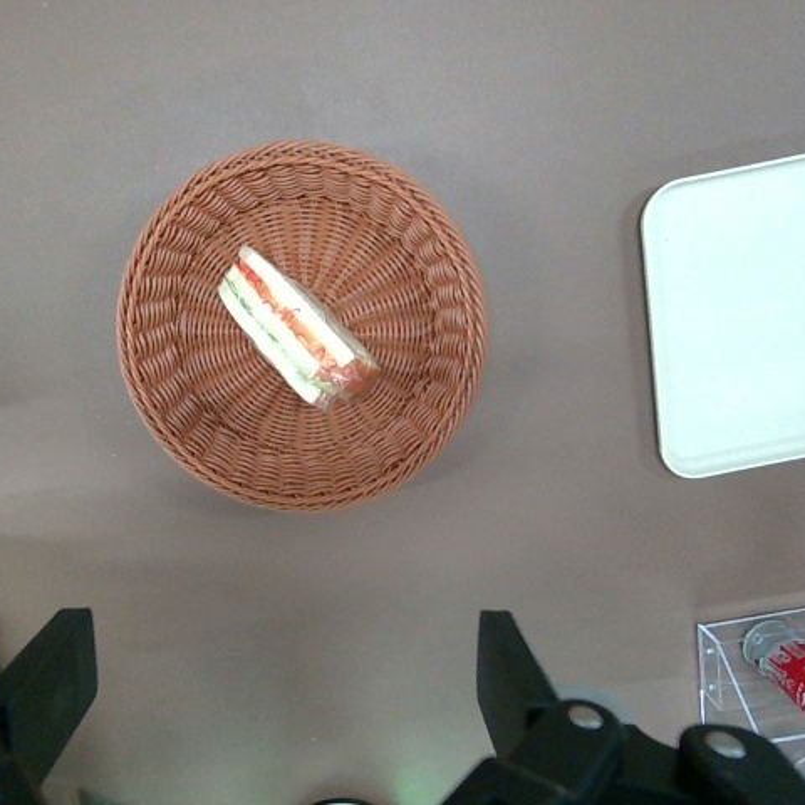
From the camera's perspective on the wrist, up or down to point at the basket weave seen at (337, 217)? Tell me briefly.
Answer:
Up from the camera's view.
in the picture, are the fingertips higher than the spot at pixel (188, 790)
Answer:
Yes.
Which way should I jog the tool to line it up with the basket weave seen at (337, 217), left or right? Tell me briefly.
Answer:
Right!
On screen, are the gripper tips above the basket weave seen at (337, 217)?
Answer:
No.
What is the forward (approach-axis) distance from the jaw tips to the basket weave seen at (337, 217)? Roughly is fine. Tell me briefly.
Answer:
About 40 cm, forward only.
